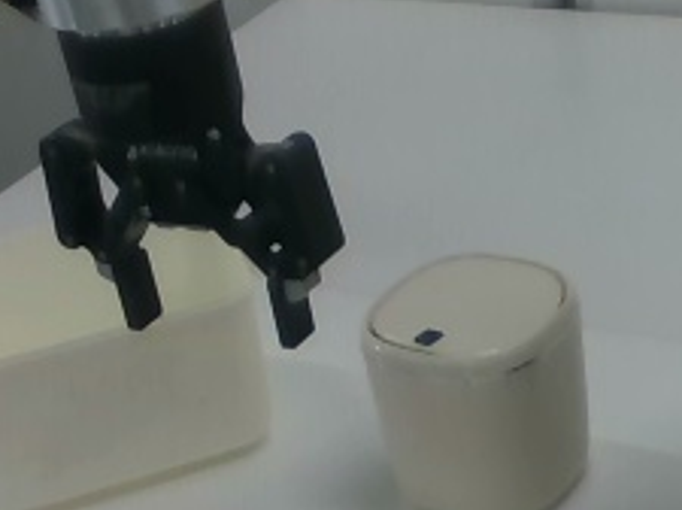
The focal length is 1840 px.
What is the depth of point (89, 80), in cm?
80.9
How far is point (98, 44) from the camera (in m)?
0.807
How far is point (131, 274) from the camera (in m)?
0.908
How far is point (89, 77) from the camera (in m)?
0.808
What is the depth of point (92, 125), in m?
0.824
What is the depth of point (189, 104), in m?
0.812
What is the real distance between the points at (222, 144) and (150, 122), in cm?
3.6
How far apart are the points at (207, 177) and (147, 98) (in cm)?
5.2
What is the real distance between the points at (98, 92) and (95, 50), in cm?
1.9
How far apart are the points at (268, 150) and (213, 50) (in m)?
0.050
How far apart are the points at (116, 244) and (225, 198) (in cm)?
7.6
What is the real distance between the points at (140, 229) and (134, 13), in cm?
14.9
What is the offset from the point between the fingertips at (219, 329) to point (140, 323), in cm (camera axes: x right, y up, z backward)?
-4.1, 0.4, -1.3
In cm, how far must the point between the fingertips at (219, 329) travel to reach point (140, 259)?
5.4
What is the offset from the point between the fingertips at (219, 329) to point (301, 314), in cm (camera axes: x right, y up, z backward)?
4.5, 0.5, 3.9
